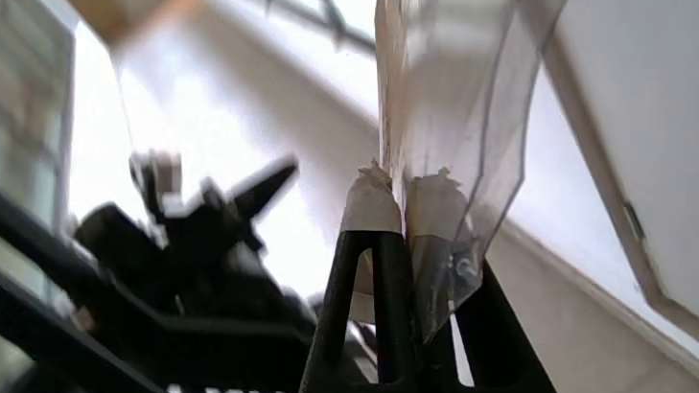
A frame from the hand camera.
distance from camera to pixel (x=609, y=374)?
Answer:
1477 mm
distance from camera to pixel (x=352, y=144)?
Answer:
2856 mm
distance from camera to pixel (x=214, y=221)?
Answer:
699 mm
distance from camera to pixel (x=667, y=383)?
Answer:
1383 mm
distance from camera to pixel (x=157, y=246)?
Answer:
667 mm
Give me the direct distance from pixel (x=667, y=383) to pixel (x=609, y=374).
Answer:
133 mm
